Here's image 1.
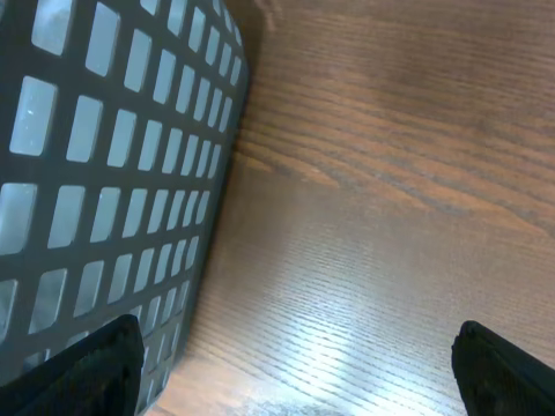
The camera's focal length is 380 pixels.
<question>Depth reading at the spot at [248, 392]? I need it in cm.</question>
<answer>33.8 cm</answer>
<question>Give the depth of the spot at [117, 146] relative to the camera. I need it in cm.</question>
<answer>17.7 cm</answer>
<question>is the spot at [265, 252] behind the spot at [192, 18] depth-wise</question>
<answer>yes</answer>
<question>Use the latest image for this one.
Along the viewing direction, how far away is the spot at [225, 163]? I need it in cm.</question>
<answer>33.0 cm</answer>
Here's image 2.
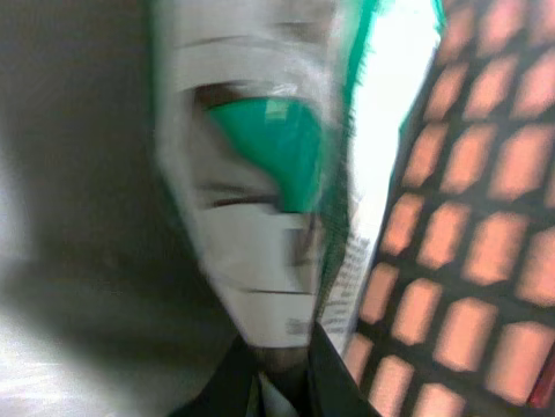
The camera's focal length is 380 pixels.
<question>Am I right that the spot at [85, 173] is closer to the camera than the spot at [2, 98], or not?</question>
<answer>no</answer>
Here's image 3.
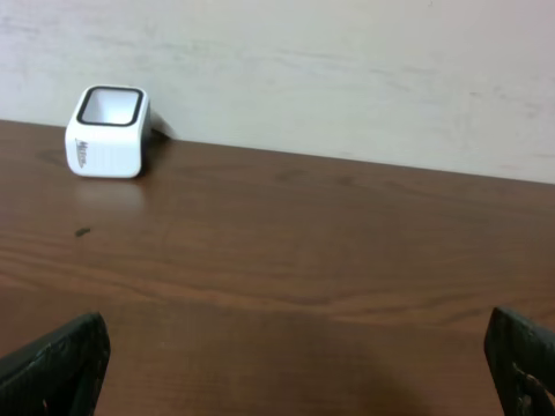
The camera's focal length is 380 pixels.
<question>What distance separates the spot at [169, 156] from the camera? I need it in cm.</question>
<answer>55.8 cm</answer>
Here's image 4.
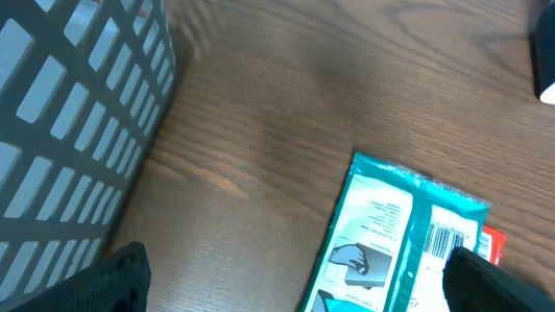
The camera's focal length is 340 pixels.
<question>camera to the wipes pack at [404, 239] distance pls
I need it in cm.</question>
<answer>29.6 cm</answer>
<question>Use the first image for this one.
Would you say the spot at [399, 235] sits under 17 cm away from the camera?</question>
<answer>no</answer>
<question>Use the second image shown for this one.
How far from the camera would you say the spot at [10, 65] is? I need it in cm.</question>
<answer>11.0 cm</answer>
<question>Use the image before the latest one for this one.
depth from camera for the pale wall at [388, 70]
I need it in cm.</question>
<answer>54.2 cm</answer>
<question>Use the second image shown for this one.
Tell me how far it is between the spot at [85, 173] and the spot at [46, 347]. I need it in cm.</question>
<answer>6.1 cm</answer>
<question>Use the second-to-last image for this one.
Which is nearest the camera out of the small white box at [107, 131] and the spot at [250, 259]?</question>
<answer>the spot at [250, 259]</answer>
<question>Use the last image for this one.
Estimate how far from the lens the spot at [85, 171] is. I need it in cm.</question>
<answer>19.2 cm</answer>
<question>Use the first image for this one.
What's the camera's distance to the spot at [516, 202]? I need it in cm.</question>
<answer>27.0 cm</answer>
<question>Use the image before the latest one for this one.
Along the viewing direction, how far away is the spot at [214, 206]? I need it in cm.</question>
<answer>45.4 cm</answer>
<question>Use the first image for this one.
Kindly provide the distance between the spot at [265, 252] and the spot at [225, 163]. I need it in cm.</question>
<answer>8.5 cm</answer>
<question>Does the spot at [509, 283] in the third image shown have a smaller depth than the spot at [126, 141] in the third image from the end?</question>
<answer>no</answer>
